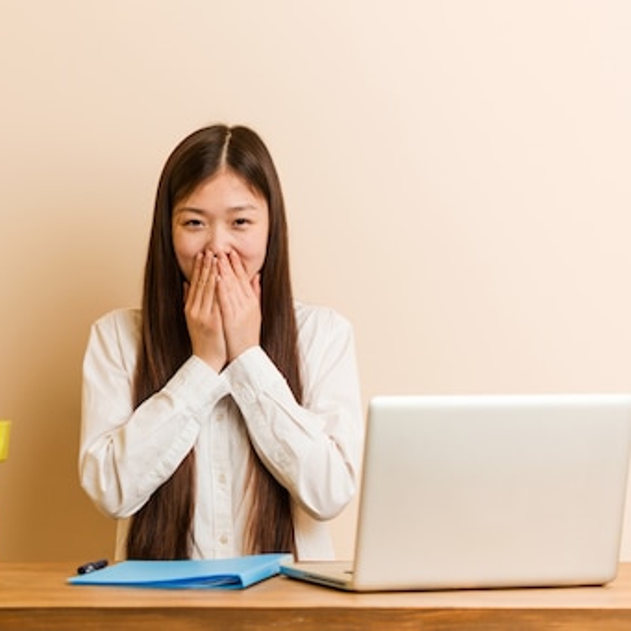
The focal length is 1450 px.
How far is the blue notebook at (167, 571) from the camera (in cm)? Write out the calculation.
Opposite edges: (67, 580), (282, 570)
True size ≈ 30.4 cm
Apparent size = √((282 - 67)² + (580 - 570)²) = 215 px
Distance from the camera = focal length × true size / apparent size = 1450 × 30.4 / 215 = 205.0 cm
